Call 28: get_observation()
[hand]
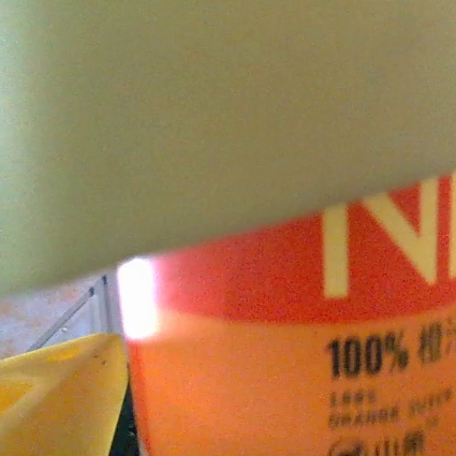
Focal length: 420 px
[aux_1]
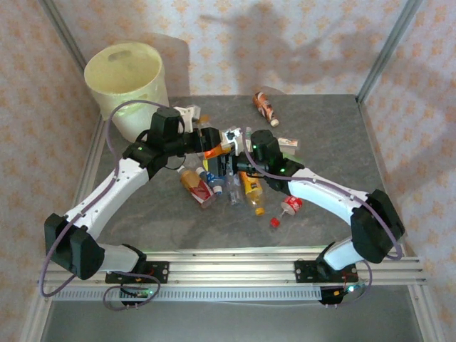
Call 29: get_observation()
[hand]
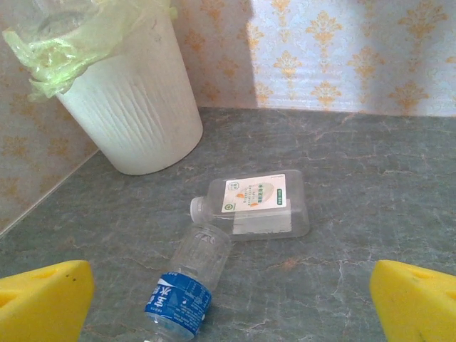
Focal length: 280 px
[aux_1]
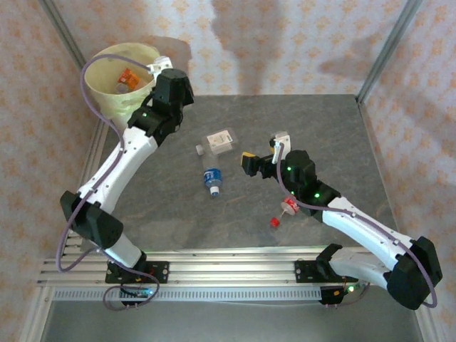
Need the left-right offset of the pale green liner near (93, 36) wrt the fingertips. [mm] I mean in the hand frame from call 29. left by 188
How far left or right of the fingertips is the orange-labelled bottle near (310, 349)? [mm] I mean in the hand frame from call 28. right by 3
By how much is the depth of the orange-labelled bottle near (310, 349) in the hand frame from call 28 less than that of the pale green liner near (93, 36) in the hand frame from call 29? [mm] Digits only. 324
